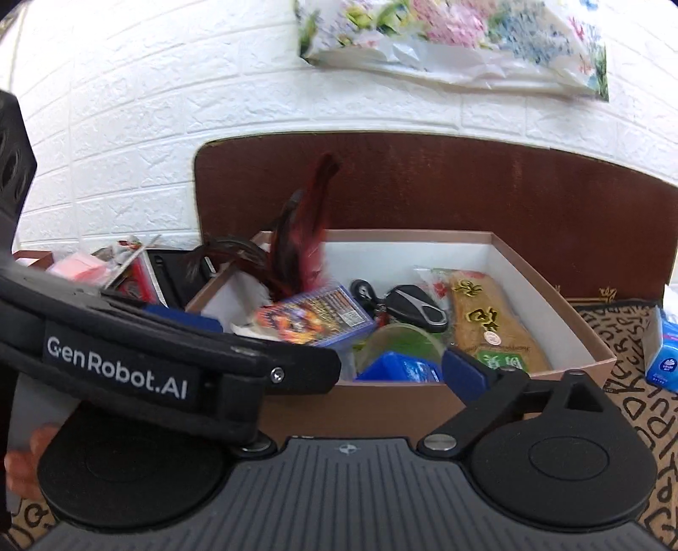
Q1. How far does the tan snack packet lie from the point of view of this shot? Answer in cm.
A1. 24.6 centimetres

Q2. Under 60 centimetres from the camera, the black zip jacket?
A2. I don't see a black zip jacket.

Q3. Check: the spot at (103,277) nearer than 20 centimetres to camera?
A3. No

